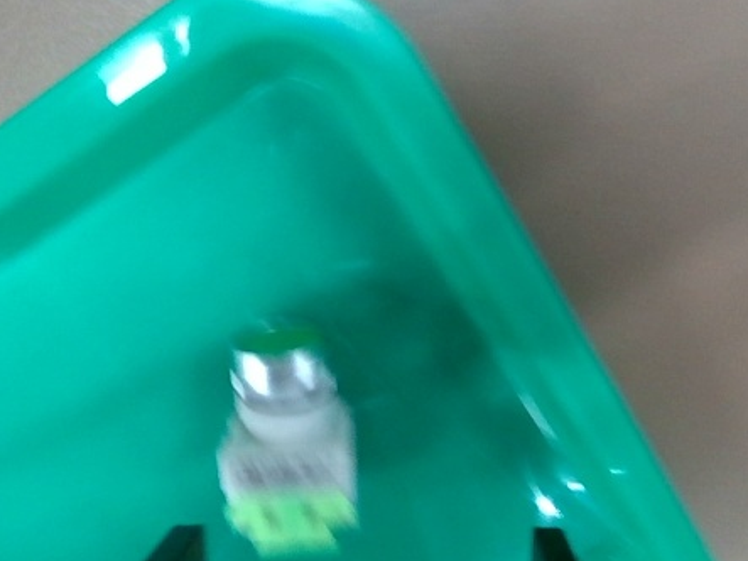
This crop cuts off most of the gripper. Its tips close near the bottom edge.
How far must you still advance to be level with the pale green button @ (x=284, y=440)? (in mm) Tell me briefly.
Answer: Approx. 27 millimetres.
I want to point straight at the pale green button @ (x=284, y=440). In my camera view, up or down? Answer in a sentence.
Answer: Nudge it up.
can u tell if the pale green button @ (x=284, y=440) is left or right of gripper
Tell me briefly.
Answer: Left, as far as I can tell.
